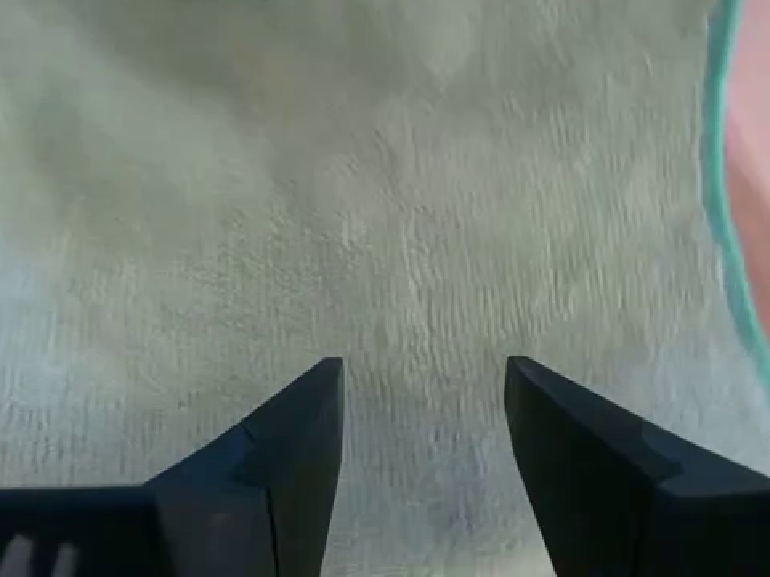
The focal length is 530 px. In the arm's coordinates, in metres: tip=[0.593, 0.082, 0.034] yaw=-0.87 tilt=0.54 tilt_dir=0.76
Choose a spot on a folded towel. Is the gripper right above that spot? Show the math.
Folded towel: pixel (419, 274)
Going straight down, the gripper lands at: (424, 380)
Offset right in the picture ≈ 0.000 m
Offset up in the picture ≈ 0.029 m
Picture right, in the arm's axes = (cos(yaw), sin(yaw)) = (cos(-0.87), sin(-0.87)) = (0.645, -0.764)
Picture up, in the arm's axes = (-sin(yaw), cos(yaw)) = (0.764, 0.645)
Move = offset right × picture right + offset up × picture up = 0.000 × (0.645, -0.764) + 0.029 × (0.764, 0.645) = (0.022, 0.019) m
Goal = tip + move = (0.593, 0.082) + (0.022, 0.019) = (0.615, 0.101) m
Distance to move = √(0.022² + 0.019²) = 0.029 m
Lined up (within 0.02 m)? 0.029 ≥ 0.02, so no
